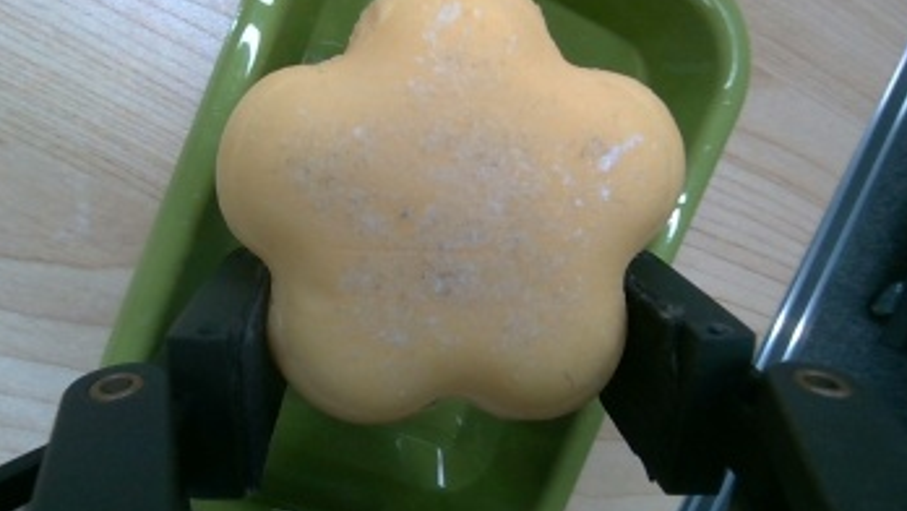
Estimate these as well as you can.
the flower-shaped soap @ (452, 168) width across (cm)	6.0
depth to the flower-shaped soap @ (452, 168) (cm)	7.0
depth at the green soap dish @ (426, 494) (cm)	13.0
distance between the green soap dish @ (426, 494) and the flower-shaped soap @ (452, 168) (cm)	8.8
